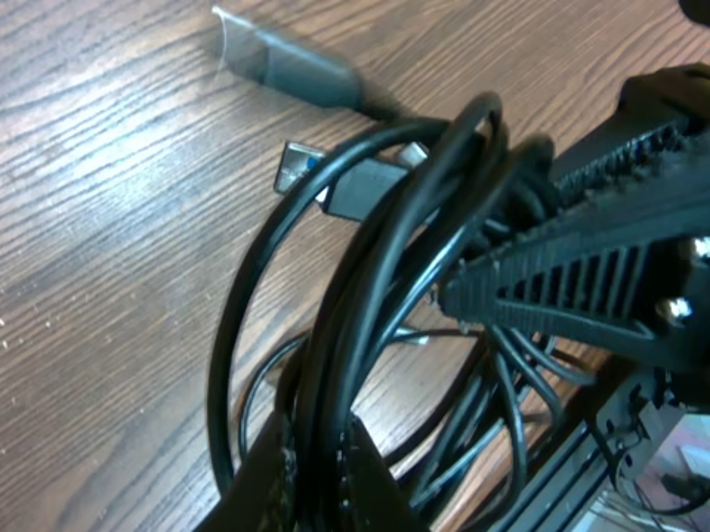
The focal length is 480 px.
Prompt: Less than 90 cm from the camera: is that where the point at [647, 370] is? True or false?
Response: true

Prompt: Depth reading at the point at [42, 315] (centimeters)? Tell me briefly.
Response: 22 cm, roughly.

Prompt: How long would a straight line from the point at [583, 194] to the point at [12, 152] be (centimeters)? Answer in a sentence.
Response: That's roughly 24 cm.

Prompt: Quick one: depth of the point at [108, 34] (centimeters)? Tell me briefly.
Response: Close to 24 cm.

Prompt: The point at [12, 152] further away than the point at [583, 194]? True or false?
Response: true

